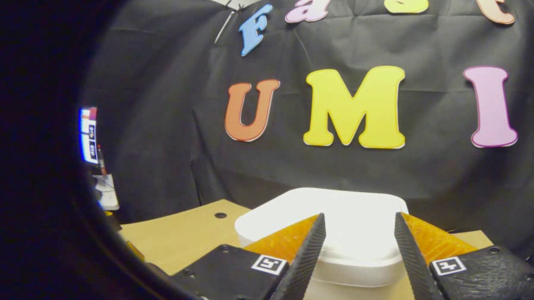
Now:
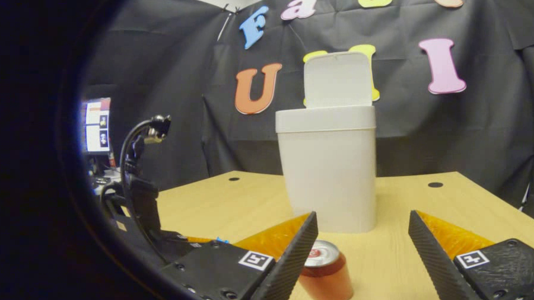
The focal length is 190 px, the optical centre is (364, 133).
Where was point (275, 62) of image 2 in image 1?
[272, 78]
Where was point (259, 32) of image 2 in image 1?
[259, 37]
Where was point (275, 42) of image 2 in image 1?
[275, 50]
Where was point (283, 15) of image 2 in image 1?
[288, 16]
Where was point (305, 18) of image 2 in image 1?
[315, 22]
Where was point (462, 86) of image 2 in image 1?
[513, 138]
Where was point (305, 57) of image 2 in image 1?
[310, 77]
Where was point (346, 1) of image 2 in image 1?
[368, 3]
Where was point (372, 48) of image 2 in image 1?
[400, 72]
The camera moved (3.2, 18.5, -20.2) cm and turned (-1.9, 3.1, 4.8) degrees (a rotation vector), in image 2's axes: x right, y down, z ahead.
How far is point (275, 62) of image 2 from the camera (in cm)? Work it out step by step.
In image 1: (272, 78)
Lens distortion: too large to triangulate
Depth by eye ≈ 89.6 cm
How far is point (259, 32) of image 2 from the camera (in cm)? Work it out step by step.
In image 1: (259, 37)
Lens distortion: too large to triangulate
Depth by eye ≈ 91.5 cm
